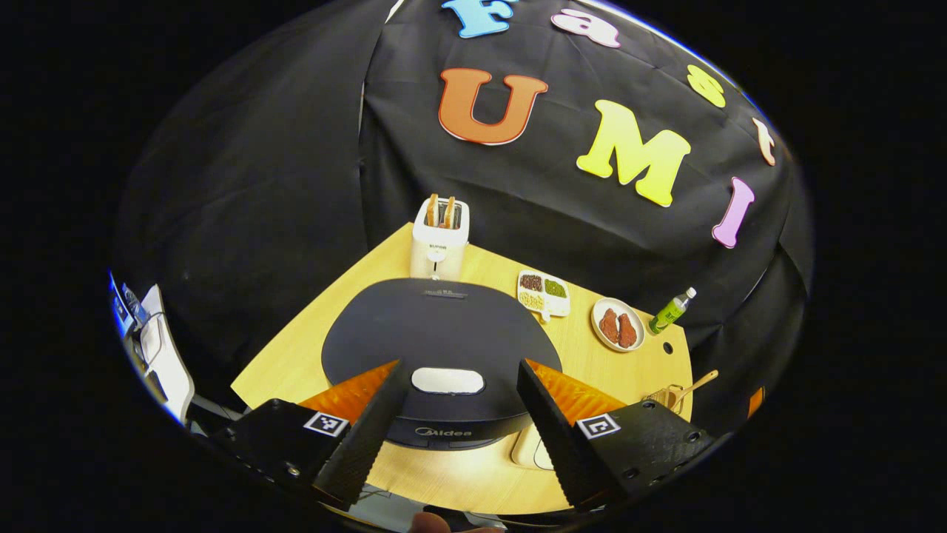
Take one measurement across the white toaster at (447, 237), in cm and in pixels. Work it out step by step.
True span ≈ 11.1 cm
Edges: (412, 235), (468, 239)
Span in pixels = √((468 - 412)² + (239 - 235)²) = 56 px
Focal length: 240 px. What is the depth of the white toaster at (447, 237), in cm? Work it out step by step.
Distance from the camera = focal length · true span / span in pixels = 240 · 11.1 / 56 = 47.6 cm
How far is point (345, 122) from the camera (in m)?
0.52
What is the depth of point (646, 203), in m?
0.54
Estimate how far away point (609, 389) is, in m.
0.39
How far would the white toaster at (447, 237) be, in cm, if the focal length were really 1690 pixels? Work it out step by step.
Distance from the camera = focal length · true span / span in pixels = 1690 · 11.1 / 56 = 335.0 cm
